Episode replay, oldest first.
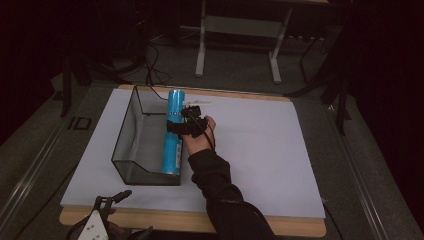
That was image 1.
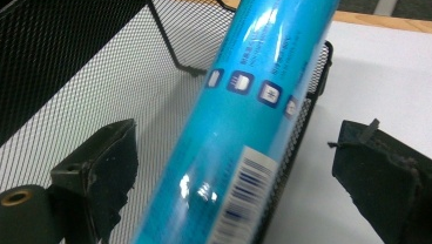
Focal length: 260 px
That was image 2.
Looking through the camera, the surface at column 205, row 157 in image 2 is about 0.122 m away.
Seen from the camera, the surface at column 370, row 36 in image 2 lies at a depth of 0.284 m.
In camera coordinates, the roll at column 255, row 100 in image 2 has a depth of 0.127 m.
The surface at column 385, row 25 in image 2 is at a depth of 0.315 m.
